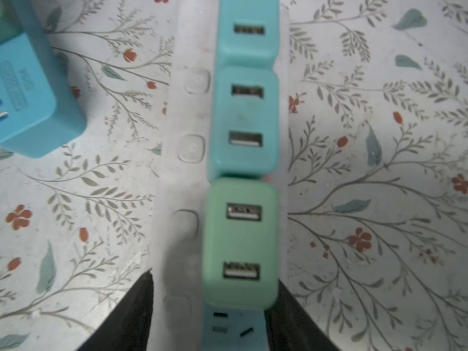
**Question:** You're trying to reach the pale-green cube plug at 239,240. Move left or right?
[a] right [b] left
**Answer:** [a]

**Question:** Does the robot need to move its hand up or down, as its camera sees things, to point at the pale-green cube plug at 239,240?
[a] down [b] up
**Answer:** [b]

